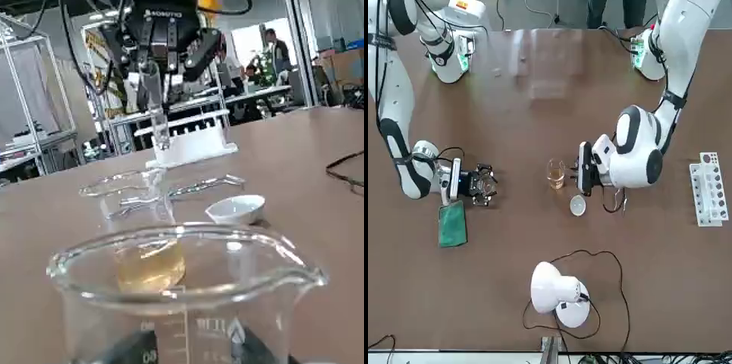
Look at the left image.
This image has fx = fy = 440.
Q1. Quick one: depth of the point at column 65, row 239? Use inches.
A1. 25.3 inches.

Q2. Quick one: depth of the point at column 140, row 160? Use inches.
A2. 50.3 inches.

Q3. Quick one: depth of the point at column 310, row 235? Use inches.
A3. 16.6 inches.

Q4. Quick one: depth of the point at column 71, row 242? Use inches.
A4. 24.2 inches.

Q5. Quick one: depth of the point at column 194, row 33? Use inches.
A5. 18.1 inches.

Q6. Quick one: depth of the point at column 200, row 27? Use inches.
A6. 18.4 inches.

